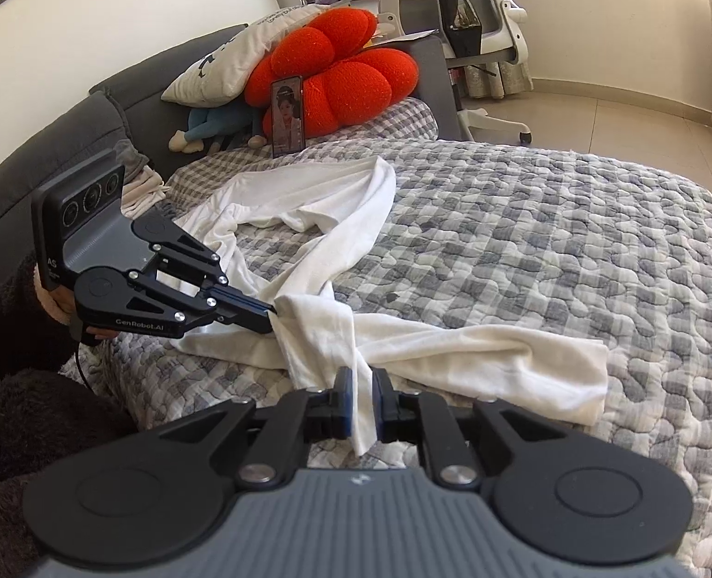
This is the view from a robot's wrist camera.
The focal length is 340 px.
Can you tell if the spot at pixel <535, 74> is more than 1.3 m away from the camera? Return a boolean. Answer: true
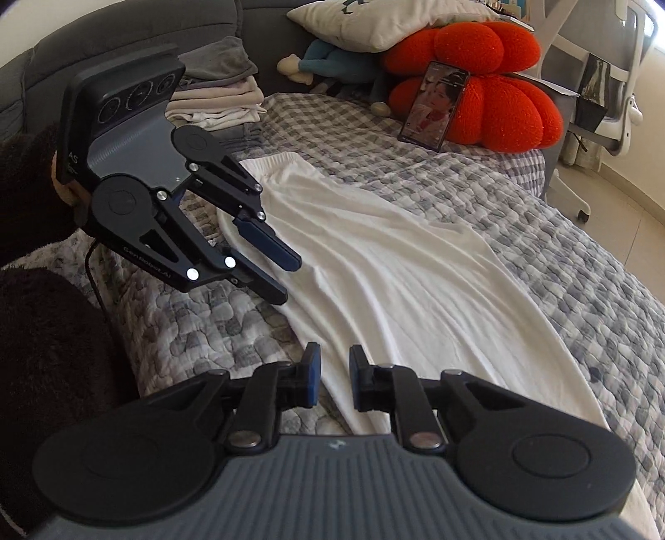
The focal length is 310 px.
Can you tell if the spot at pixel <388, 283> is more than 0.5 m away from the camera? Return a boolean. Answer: false
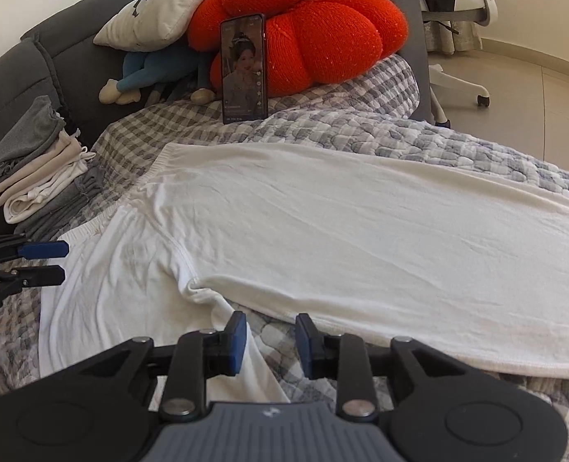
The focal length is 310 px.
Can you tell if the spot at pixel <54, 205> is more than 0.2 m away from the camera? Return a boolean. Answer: true
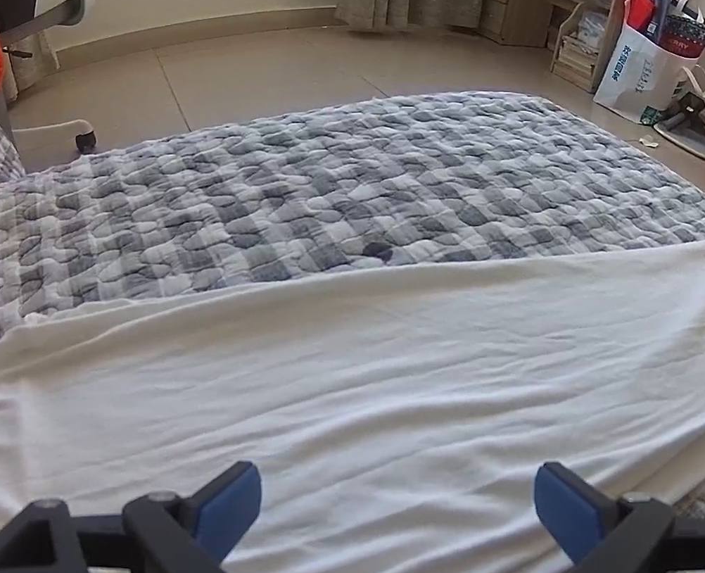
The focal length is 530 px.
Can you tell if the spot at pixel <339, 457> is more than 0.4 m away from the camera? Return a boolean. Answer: false
